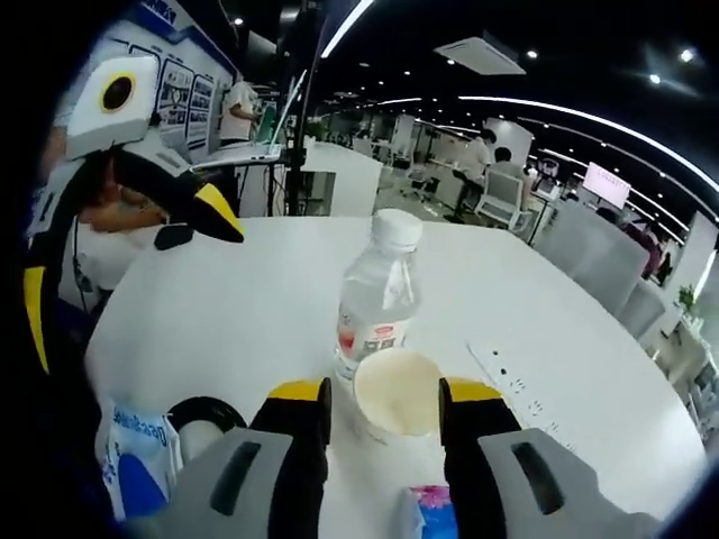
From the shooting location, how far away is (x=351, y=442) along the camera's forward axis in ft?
0.588

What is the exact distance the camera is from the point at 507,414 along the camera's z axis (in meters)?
0.063

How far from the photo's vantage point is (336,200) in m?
2.070

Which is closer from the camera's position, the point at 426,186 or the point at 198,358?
the point at 198,358

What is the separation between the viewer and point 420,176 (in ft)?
14.027

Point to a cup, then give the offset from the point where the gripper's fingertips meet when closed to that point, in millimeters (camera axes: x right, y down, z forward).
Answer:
(396, 393), offset (2, 29, 25)

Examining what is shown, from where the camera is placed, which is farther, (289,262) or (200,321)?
(289,262)

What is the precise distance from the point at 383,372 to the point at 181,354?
9.55 inches

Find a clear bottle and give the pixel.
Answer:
[380,294]

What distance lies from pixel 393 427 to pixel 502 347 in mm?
265

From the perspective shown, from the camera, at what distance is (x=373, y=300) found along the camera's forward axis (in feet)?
0.551

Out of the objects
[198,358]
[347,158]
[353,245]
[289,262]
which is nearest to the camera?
[198,358]

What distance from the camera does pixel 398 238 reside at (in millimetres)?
153

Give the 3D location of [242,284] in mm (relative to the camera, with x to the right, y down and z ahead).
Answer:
(-212, 16, 330)

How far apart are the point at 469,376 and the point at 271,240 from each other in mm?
439

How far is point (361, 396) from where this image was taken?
0.145 metres

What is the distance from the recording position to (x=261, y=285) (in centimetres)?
33.8

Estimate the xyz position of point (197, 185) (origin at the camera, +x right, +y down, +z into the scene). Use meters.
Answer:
(-0.128, -0.063, 0.124)

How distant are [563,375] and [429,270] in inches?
13.08
